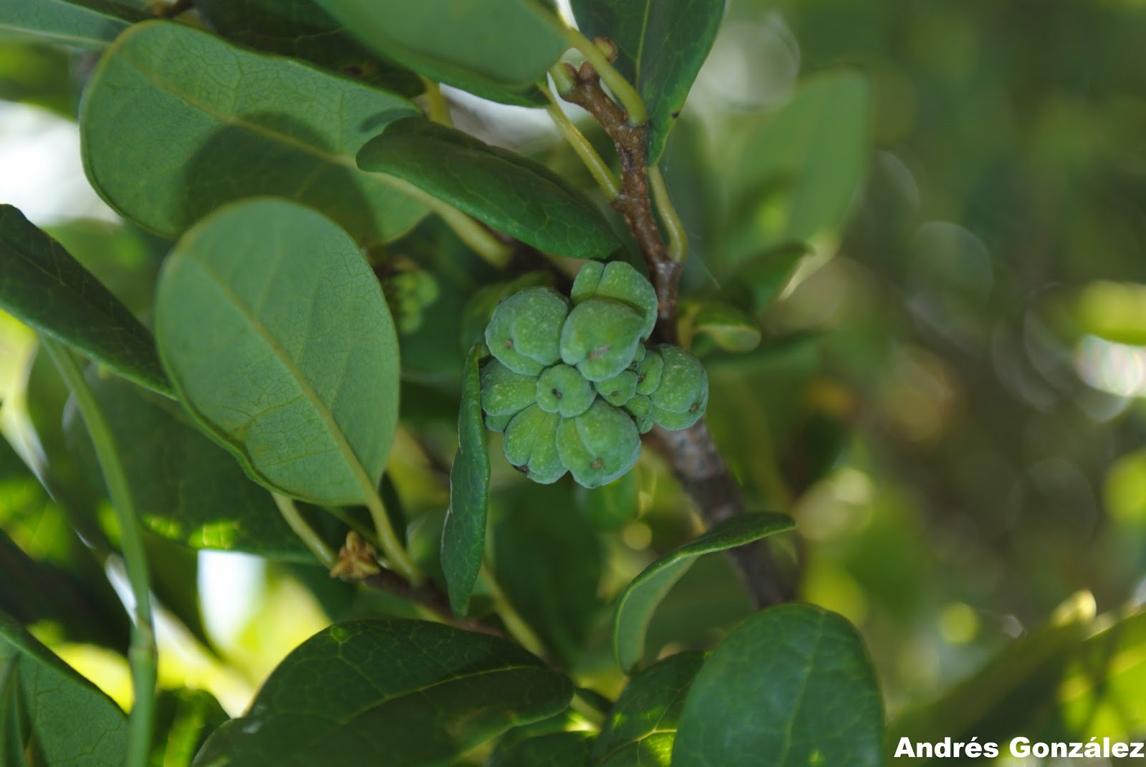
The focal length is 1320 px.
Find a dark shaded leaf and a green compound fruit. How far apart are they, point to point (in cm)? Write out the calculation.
Dark shaded leaf: at (493, 187), depth ≈ 22.2 cm
Green compound fruit: at (584, 376), depth ≈ 22.7 cm
Difference across the image ≈ 3.5 cm
Depth difference = 22.7 − 22.2 = 0.5 cm
Distance = √(difference across the image² + depth difference²) = √(3.5² + 0.5²) = 3.5 cm
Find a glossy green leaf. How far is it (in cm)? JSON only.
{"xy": [232, 135], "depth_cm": 23.9}
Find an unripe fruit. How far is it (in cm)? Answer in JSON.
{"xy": [527, 329], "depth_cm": 22.7}
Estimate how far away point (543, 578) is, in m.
0.311
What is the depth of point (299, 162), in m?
0.246
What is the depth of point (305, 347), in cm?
23.2
